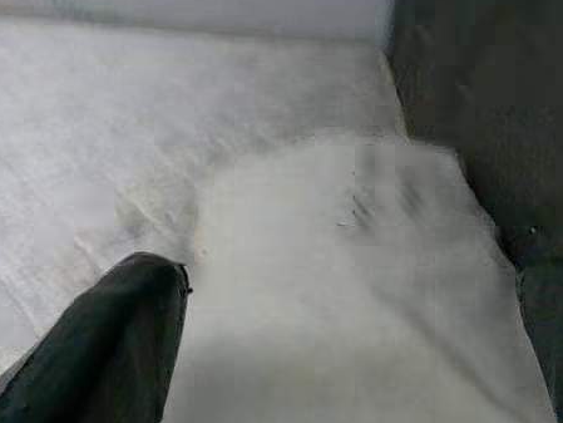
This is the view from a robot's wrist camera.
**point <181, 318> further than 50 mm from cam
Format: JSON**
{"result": true}

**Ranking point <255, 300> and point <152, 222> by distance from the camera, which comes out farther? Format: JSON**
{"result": "point <152, 222>"}

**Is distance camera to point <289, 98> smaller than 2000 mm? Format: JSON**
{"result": true}

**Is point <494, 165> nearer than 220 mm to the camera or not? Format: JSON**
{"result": false}

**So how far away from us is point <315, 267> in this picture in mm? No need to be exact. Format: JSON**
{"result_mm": 380}

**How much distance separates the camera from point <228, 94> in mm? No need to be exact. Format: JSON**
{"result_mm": 1041}

